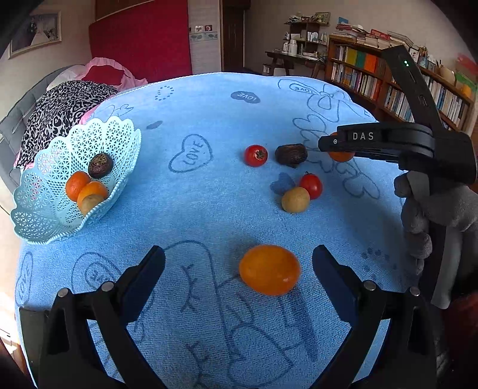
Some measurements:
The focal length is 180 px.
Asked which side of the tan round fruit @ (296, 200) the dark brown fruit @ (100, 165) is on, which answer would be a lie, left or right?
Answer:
right
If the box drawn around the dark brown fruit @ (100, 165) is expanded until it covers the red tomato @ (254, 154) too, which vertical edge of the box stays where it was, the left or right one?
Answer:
left
